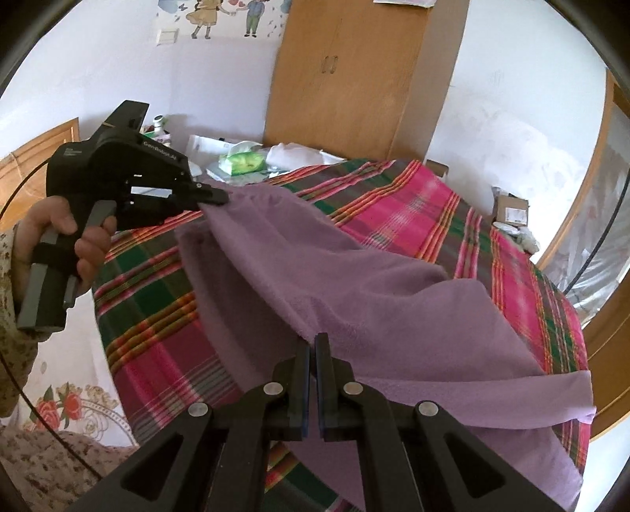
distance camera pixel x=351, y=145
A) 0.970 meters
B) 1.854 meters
A)
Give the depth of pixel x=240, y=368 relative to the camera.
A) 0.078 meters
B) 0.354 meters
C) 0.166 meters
C)
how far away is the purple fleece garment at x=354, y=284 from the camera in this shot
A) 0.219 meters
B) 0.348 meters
A)
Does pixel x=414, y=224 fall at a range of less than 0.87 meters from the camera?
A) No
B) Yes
B)
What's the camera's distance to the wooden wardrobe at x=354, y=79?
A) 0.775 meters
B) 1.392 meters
A)
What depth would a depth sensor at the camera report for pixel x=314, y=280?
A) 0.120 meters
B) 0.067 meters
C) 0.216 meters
C)
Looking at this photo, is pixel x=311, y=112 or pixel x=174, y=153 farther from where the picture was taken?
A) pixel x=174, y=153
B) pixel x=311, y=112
B)
